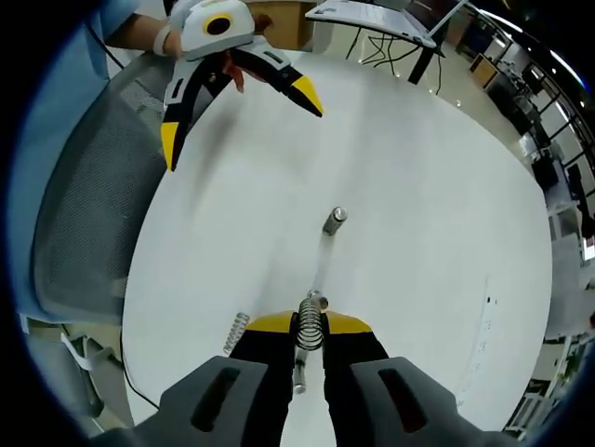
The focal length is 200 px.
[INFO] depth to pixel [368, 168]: 10.2 in
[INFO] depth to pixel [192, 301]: 7.8 in
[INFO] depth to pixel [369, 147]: 10.7 in
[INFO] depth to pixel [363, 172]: 10.1 in
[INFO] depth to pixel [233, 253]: 8.5 in
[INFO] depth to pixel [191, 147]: 10.0 in
